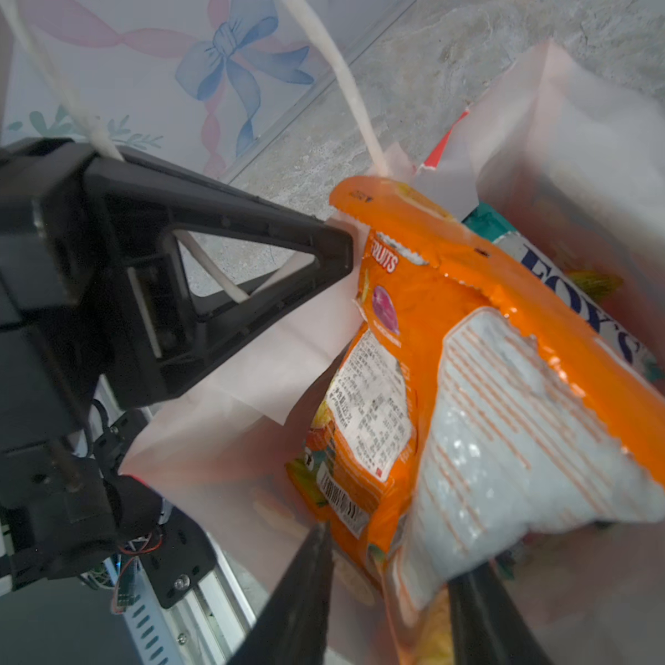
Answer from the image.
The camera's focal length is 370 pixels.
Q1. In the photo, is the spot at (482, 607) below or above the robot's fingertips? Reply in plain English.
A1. The spot at (482, 607) appears below the robot's fingertips in the photo.

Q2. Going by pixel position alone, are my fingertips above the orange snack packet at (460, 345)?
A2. No.

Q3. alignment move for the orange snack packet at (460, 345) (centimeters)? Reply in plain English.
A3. Depth aside, aligning with the orange snack packet at (460, 345) needs a move of 1.7 cm right and 4.8 cm up.

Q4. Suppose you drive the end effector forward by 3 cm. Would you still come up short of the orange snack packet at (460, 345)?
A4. no

